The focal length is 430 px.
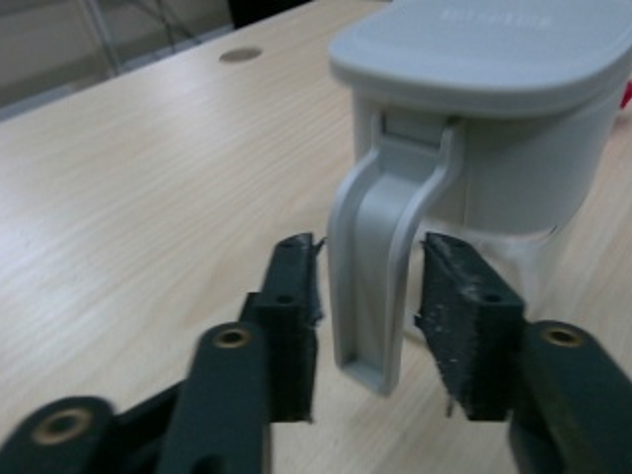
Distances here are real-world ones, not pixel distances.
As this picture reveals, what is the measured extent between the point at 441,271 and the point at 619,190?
0.695 ft

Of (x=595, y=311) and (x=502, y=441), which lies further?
(x=595, y=311)

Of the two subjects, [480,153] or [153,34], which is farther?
[153,34]

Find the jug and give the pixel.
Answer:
[500,119]

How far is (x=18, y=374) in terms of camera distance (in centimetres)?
18.8

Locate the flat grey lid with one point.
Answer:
(494,46)

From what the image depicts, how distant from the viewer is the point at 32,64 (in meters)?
1.41

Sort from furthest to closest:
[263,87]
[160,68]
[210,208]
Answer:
[160,68] > [263,87] > [210,208]

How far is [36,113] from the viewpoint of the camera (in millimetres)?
417

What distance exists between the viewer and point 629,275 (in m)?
0.19

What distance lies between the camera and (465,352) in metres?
0.08

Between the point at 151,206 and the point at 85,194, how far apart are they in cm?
5.5

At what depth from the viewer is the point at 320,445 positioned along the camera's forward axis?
5.89 inches

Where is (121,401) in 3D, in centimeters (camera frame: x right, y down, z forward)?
(-7.6, 6.5, 17.2)

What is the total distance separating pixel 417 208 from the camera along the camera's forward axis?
0.09 metres

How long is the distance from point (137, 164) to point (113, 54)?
1471 millimetres

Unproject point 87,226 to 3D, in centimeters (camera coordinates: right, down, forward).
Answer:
(-13.8, -0.7, 26.6)

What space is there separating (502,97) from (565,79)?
0.02m

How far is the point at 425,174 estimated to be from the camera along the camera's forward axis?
10.0 cm
